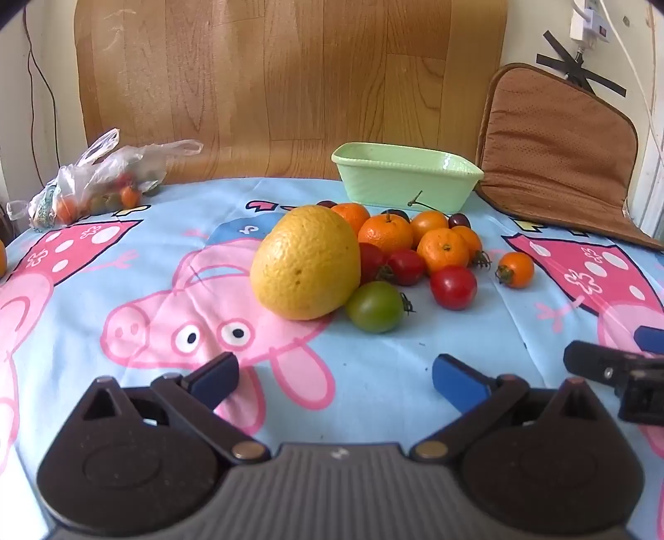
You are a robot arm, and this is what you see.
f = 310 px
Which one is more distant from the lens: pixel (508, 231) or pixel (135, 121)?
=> Of pixel (508, 231) and pixel (135, 121), the one farther from the camera is pixel (135, 121).
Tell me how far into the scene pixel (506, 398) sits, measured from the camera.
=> The estimated depth of pixel (506, 398) from the camera is 80 millimetres.
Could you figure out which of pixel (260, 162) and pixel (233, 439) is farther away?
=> Of pixel (260, 162) and pixel (233, 439), the more distant from the viewpoint is pixel (260, 162).
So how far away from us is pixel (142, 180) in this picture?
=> The camera sees pixel (142, 180) at a depth of 355 millimetres.
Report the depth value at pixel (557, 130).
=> The distance from the camera to pixel (557, 130) is 365 millimetres.
